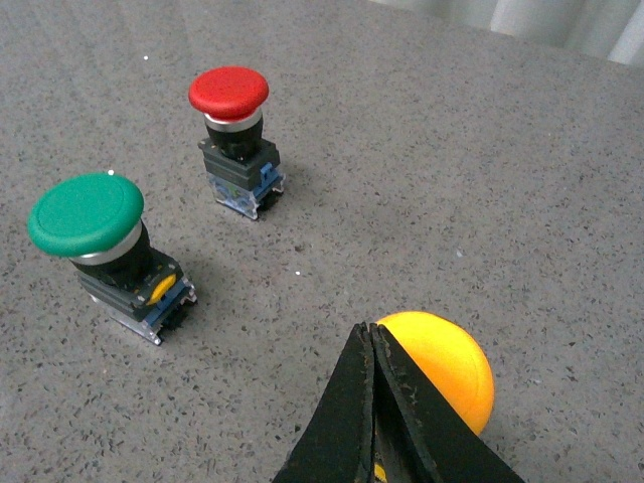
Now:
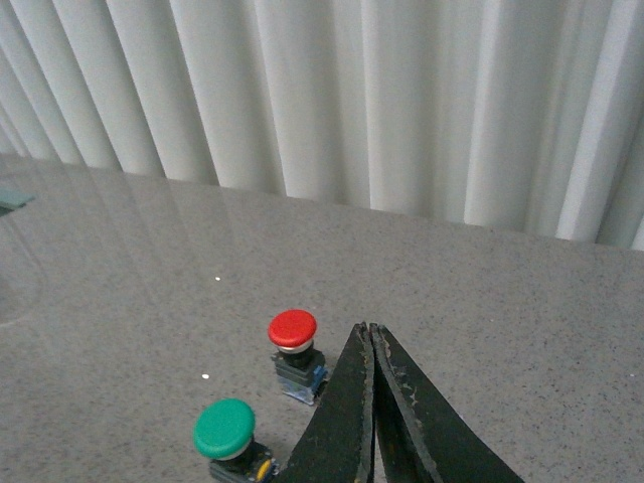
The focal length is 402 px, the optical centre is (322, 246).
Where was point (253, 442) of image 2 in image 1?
[145, 244]
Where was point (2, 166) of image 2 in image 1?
out of view
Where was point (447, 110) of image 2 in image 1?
out of view
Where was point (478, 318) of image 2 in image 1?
[496, 140]
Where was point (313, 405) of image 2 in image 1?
[257, 219]
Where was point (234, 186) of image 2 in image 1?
out of view
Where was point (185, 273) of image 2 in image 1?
[101, 46]
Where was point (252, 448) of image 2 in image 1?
[146, 256]
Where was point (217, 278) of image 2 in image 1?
[146, 57]
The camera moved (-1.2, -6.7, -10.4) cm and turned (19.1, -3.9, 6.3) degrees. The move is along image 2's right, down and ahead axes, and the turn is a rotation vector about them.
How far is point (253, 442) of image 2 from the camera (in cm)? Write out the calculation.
Same point in image 1: (145, 244)
Lens distortion: small
With the camera's turn undone = (145, 244) rotated by (-19.1, 3.9, -6.3) degrees = (175, 400)
Disparity in x = 175 - 253 = -78 px
Pixels from centre = 175 - 322 = -147 px
Depth = (focal length × move right - pixels from centre × move ahead) / disparity = (402 × (-1.2) - (-147) × (-10.4)) / (-78) = (-482.4 - 1528.8) / (-78) = -2011.2 / (-78) = 25.8 cm
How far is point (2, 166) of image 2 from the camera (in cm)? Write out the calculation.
Same point in image 1: out of view, so can't triangulate
Depth ≈ 103.0 cm
